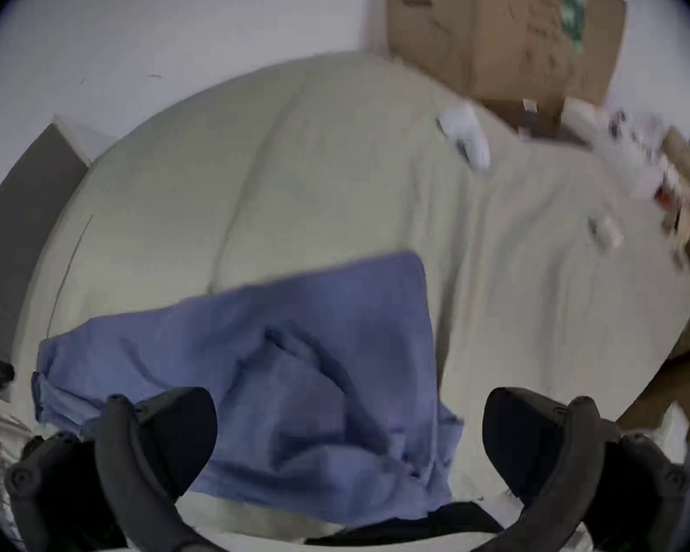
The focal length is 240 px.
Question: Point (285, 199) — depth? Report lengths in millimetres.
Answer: It's about 279 millimetres away.

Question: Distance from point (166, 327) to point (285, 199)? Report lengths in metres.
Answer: I'd say 0.201 metres.

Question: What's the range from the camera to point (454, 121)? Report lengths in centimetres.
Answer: Depth: 30.6 centimetres.

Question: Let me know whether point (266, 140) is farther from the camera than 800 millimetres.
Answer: No

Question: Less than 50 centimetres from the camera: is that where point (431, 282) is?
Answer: Yes

